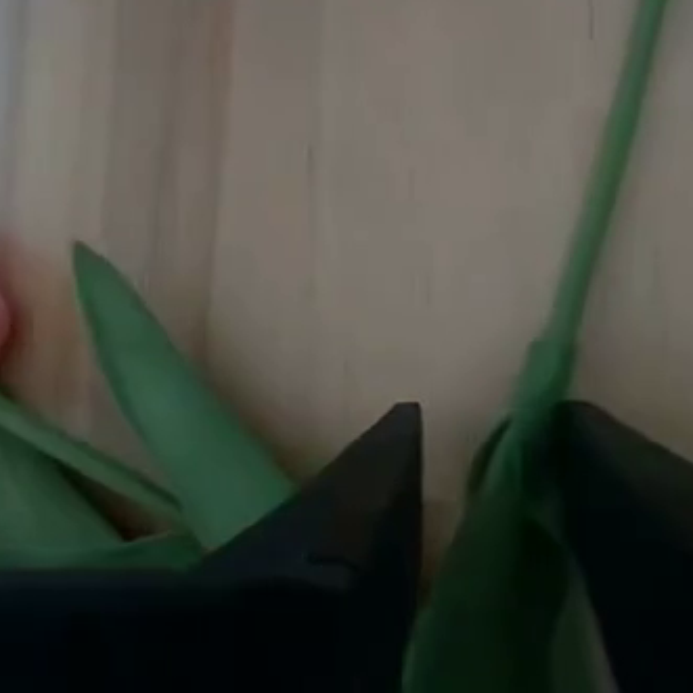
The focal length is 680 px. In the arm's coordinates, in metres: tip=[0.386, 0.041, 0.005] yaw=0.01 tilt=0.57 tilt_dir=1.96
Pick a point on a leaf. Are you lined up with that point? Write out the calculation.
Leaf: pixel (497, 499)
Where the gripper would land: (502, 440)
Gap right in the picture ≈ 0.000 m
Gap up in the picture ≈ -0.009 m
Picture right, in the arm's axes = (cos(yaw), sin(yaw)) = (cos(0.01), sin(0.01)) = (1.000, 0.010)
Picture up, in the arm's axes = (-sin(yaw), cos(yaw)) = (-0.010, 1.000)
Move = gap right × picture right + gap up × picture up = 0.000 × (1.000, 0.010) + (-0.009) × (-0.010, 1.000) = (0.000, -0.009) m
Target = tip + move = (0.386, 0.041) + (0.000, -0.009) = (0.386, 0.032) m
Distance to move = √(0.000² + (-0.009)²) = 0.009 m
Lined up (within 0.02 m)? 0.009 < 0.02, so yes
